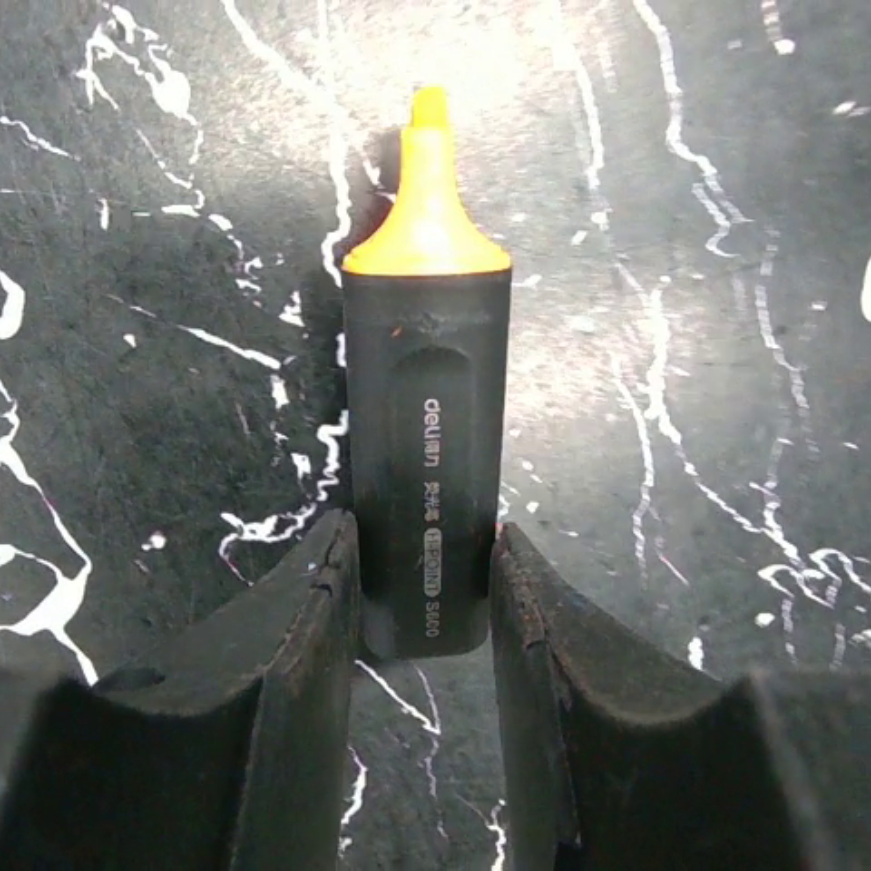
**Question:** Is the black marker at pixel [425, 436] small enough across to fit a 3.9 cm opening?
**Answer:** yes

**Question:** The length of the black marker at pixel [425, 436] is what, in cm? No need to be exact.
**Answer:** 10 cm

